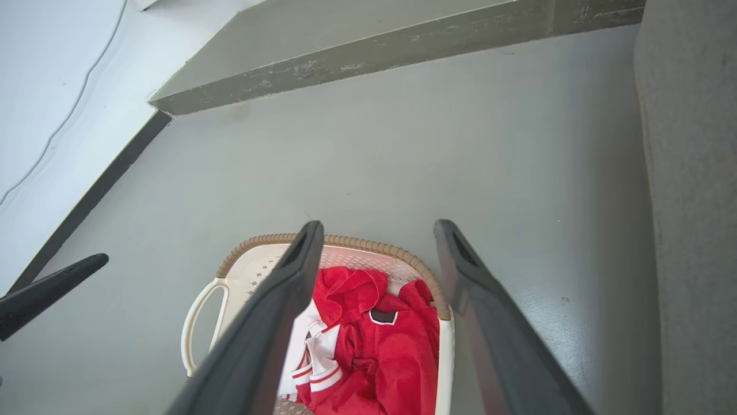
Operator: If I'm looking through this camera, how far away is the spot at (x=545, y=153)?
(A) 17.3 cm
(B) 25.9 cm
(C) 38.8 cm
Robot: C
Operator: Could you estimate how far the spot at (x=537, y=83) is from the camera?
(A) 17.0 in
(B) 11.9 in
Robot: A
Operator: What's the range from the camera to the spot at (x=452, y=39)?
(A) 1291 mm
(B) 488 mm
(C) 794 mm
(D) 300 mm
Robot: B
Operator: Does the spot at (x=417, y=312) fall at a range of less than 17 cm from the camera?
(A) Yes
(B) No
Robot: B
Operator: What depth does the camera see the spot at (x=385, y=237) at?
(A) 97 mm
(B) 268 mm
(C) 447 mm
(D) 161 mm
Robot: C
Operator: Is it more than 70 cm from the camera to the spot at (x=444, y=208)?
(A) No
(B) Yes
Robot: A
